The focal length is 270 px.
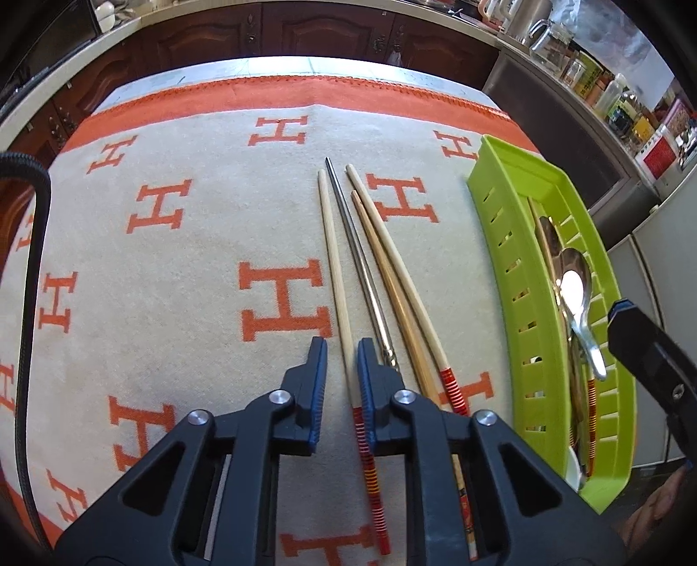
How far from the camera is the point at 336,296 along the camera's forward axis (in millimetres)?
142

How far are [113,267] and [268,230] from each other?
11.0 centimetres

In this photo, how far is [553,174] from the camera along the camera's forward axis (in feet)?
0.626

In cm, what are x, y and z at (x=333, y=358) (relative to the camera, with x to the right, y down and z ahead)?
(-0.4, 4.3, 12.8)

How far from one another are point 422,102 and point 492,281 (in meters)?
0.242

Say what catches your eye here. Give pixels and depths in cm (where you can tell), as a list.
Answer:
- green tray [501, 261]: 16.1 cm
- cloth [174, 261]: 13.6 cm
- black cable [31, 305]

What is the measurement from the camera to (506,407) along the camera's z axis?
0.126 metres

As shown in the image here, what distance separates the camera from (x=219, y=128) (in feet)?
0.640

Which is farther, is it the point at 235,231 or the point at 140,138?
the point at 140,138

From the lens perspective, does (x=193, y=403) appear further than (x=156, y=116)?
No

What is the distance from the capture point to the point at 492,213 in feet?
0.560

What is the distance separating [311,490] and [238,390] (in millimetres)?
62

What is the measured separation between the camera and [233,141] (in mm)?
188

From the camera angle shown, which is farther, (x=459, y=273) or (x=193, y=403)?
(x=459, y=273)

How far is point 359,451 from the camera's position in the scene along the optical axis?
108 millimetres

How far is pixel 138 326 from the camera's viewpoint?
0.116m

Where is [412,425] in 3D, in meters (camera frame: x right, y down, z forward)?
(0.020, 0.044, 0.066)

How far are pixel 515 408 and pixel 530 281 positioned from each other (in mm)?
79
